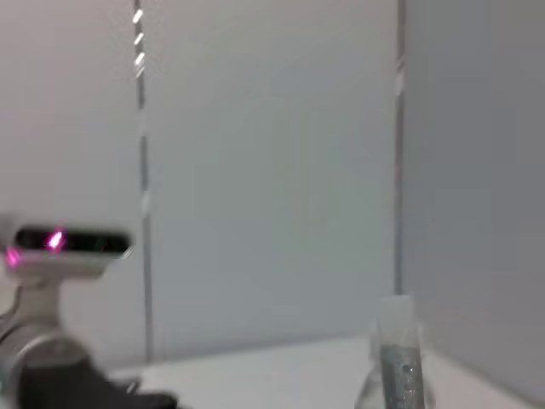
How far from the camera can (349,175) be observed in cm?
80.7

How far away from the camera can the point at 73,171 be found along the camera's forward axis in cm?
71.3

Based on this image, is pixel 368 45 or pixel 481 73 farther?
pixel 368 45

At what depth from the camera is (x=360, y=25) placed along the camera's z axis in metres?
0.781

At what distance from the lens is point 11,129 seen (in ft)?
2.257

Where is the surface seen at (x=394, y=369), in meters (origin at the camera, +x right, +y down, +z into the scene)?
(0.068, 0.096, 0.305)

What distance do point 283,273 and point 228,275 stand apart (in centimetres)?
8.7

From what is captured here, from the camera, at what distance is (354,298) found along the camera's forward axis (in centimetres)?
83.7

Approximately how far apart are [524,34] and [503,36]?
31mm

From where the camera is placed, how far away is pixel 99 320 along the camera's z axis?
744 millimetres

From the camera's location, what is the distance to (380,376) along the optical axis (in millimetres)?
314

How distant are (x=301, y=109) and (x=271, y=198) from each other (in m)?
0.142

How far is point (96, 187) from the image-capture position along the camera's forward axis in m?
0.723

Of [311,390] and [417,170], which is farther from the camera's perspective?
[417,170]

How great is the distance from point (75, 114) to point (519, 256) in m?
0.593

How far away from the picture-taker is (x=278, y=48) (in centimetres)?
75.8

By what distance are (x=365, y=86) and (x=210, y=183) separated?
28.0 centimetres

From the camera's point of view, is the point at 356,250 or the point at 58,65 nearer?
the point at 58,65

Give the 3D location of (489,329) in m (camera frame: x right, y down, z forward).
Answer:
(0.268, 0.157, 0.662)

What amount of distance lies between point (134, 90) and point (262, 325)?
15.64 inches

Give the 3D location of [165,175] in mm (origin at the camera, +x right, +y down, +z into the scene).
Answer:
(-162, -43, 744)
